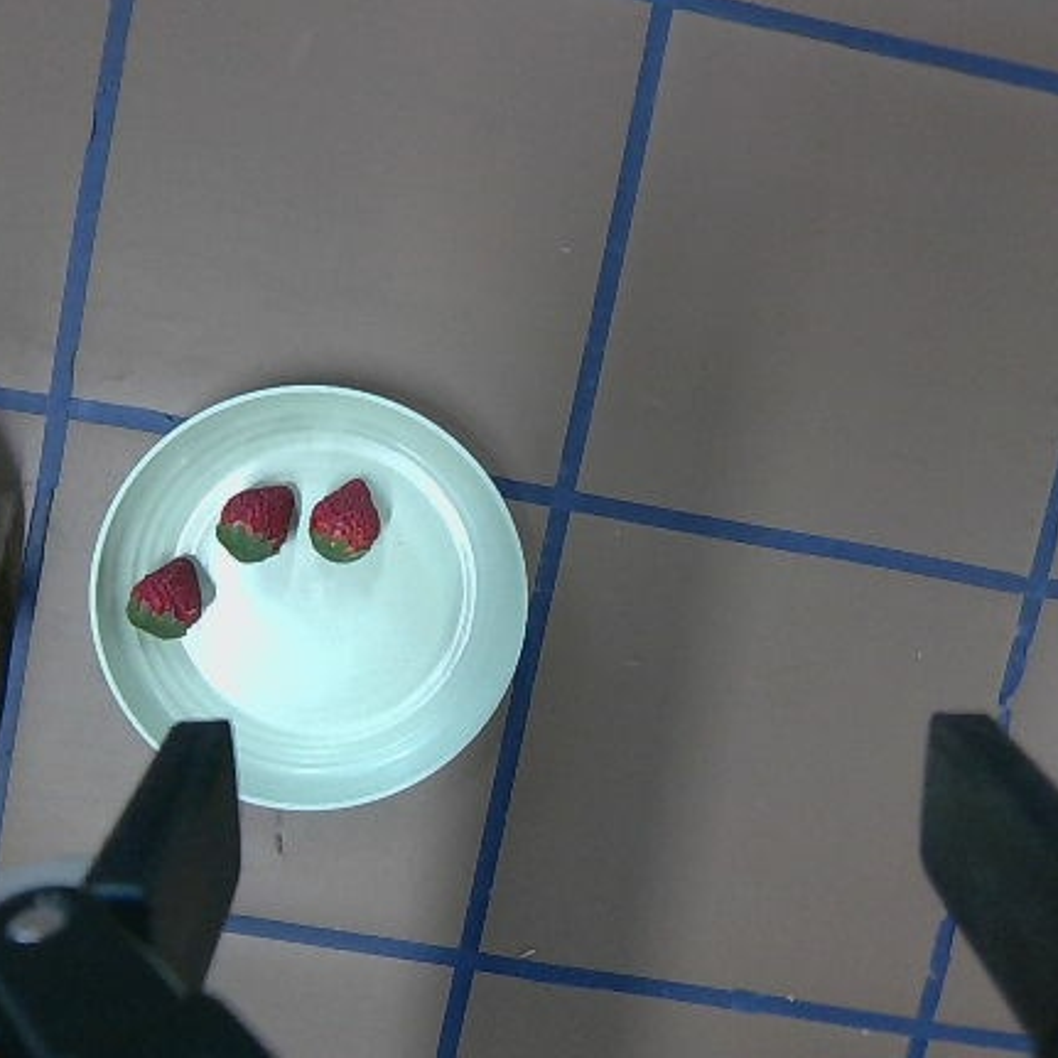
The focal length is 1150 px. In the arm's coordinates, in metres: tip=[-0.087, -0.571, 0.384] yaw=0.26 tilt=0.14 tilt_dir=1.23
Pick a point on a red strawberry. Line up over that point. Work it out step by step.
Red strawberry: at (342, 529)
Going straight down, the gripper lands at: (478, 477)
Error right in the picture ≈ -0.061 m
Error up in the picture ≈ -0.021 m
Picture right, in the arm's axes = (cos(yaw), sin(yaw)) = (cos(0.26), sin(0.26)) = (0.966, 0.257)
Picture up, in the arm's axes = (-sin(yaw), cos(yaw)) = (-0.257, 0.966)
Move = error right × picture right + error up × picture up = -0.061 × (0.966, 0.257) + (-0.021) × (-0.257, 0.966) = (-0.054, -0.036) m
Goal = tip + move = (-0.087, -0.571) + (-0.054, -0.036) = (-0.141, -0.607) m
Distance to move = √((-0.054)² + (-0.036)²) = 0.065 m
Lined up already (within 0.02 m)? 0.065 ≥ 0.02, so no
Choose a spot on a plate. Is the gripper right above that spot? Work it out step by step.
Plate: at (354, 676)
Going straight down, the gripper lands at: (478, 477)
Error right in the picture ≈ -0.061 m
Error up in the picture ≈ -0.097 m
Picture right, in the arm's axes = (cos(yaw), sin(yaw)) = (cos(0.26), sin(0.26)) = (0.966, 0.257)
Picture up, in the arm's axes = (-sin(yaw), cos(yaw)) = (-0.257, 0.966)
Move = error right × picture right + error up × picture up = -0.061 × (0.966, 0.257) + (-0.097) × (-0.257, 0.966) = (-0.034, -0.109) m
Goal = tip + move = (-0.087, -0.571) + (-0.034, -0.109) = (-0.121, -0.680) m
Distance to move = √((-0.034)² + (-0.109)²) = 0.114 m
Lined up (within 0.02 m)? 0.114 ≥ 0.02, so no
